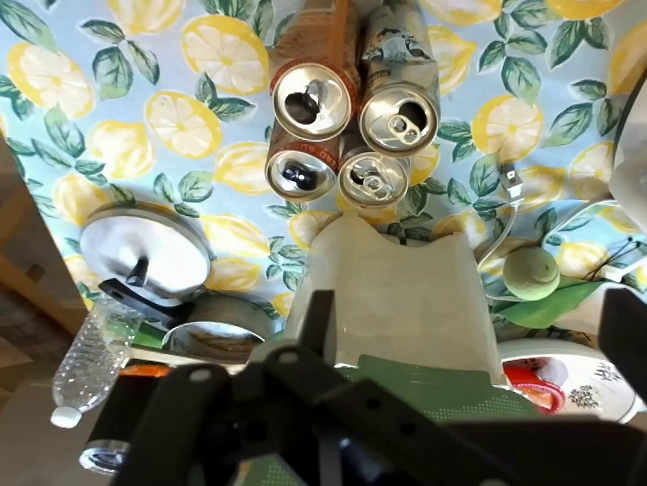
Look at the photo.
Give the horizontal direction the white dish seen at [574, 366] has to move in to be centred in the image. left
Given that the bottle won't move, must the white dish seen at [574, 366] go left or right to reach it? left
Regarding the picture, is the pot lid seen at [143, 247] down or up from the white dish seen at [574, 366]? up
